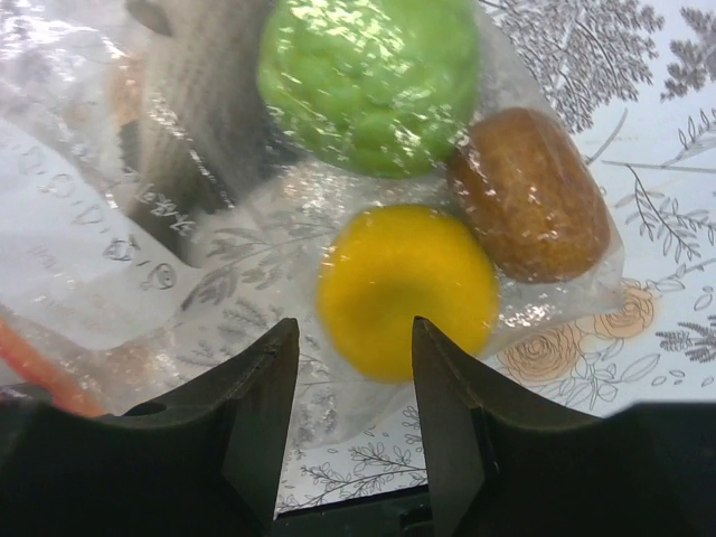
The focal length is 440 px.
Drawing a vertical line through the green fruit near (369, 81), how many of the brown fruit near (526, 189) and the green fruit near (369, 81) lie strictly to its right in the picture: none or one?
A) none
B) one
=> B) one
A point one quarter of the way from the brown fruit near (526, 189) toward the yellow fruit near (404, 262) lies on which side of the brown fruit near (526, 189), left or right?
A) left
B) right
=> A) left
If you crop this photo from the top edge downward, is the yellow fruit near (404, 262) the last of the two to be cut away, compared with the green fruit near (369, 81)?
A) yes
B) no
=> A) yes
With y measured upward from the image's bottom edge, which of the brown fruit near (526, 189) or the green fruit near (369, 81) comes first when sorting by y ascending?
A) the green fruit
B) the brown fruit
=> B) the brown fruit
